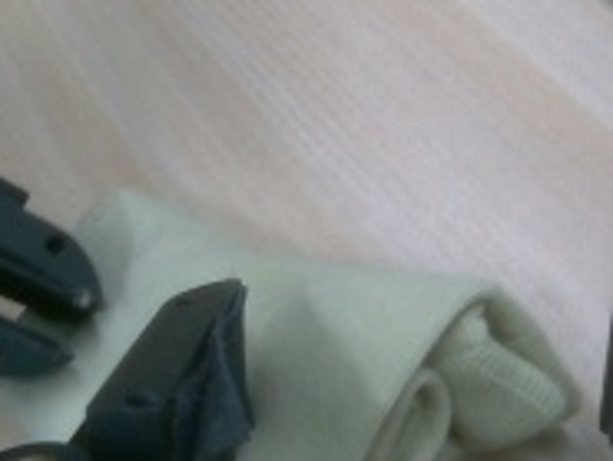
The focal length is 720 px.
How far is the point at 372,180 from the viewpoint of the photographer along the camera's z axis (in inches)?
5.92

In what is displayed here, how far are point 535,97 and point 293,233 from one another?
0.191 feet

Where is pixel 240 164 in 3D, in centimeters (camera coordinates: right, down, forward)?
(-1.4, -1.4, 16.1)

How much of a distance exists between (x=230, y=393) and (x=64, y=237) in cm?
5.2

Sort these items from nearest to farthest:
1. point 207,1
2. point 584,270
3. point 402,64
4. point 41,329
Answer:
point 41,329 < point 584,270 < point 402,64 < point 207,1

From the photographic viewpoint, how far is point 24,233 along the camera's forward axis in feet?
0.38

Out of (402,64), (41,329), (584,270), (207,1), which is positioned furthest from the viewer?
(207,1)

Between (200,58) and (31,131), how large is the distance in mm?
45

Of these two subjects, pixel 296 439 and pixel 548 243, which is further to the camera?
pixel 548 243

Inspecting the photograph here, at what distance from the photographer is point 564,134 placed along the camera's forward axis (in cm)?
14.4

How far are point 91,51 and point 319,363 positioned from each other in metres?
0.13

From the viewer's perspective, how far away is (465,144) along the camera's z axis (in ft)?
0.49

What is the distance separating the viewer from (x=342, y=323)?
9.4 cm

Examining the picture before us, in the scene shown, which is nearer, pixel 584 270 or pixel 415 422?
pixel 415 422

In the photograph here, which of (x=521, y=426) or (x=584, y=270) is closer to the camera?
(x=521, y=426)

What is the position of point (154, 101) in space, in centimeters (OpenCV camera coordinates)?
(-3.6, -3.0, 17.6)

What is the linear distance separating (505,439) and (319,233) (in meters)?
0.06

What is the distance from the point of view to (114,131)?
175mm

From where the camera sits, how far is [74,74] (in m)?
0.19

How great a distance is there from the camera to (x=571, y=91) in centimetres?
14.9

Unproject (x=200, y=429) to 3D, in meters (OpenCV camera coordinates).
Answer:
(-0.010, 0.020, 0.072)

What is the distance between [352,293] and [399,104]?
7.3cm

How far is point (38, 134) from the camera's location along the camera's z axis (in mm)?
180
